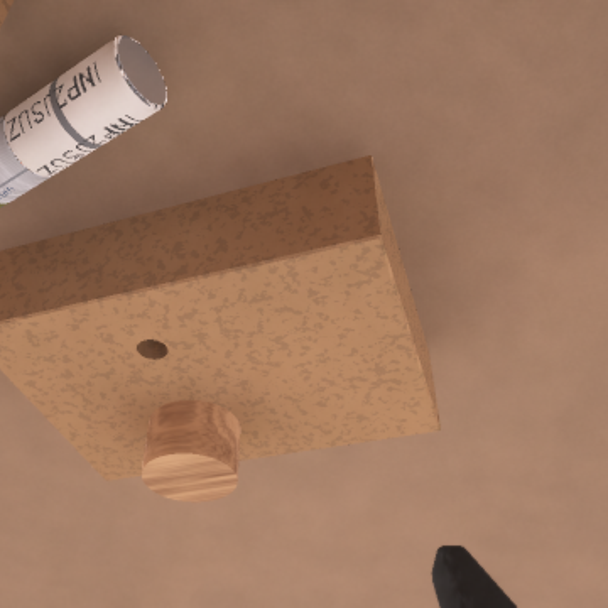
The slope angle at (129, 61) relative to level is 89°.
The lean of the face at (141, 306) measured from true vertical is 90°.
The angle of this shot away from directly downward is 48°.
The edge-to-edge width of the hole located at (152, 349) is 0.7 cm.
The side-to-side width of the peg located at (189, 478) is 2.2 cm.
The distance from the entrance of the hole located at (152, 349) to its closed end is 0.5 cm.
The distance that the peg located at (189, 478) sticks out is 1.4 cm.
